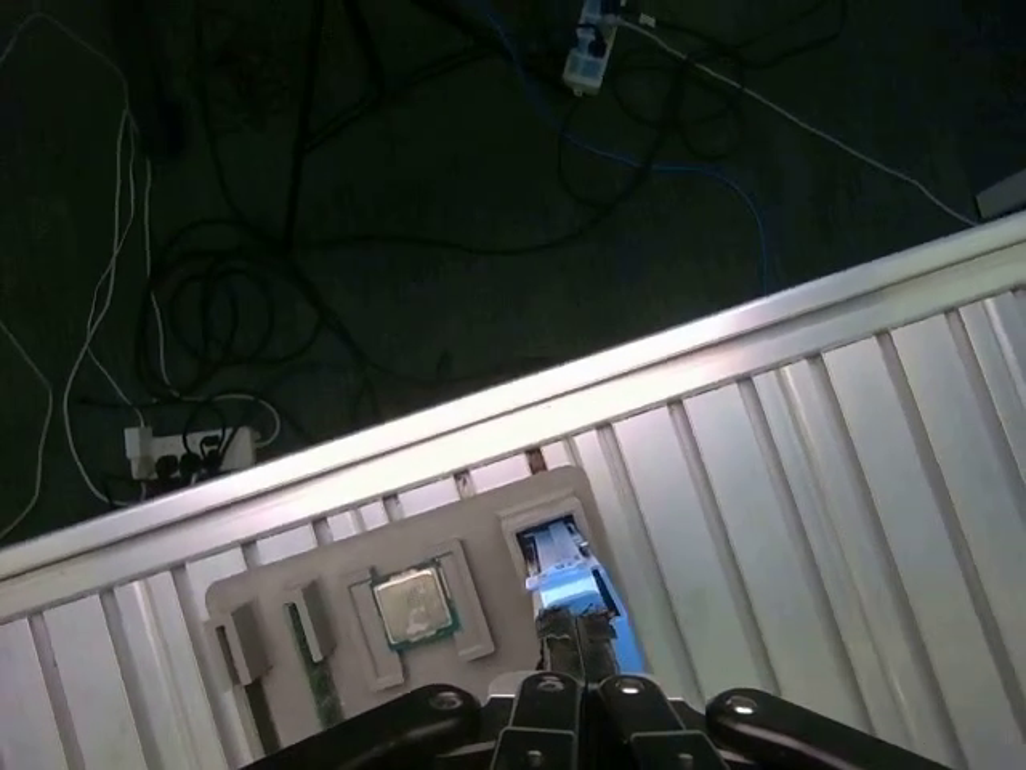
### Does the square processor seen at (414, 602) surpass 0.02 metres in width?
Yep

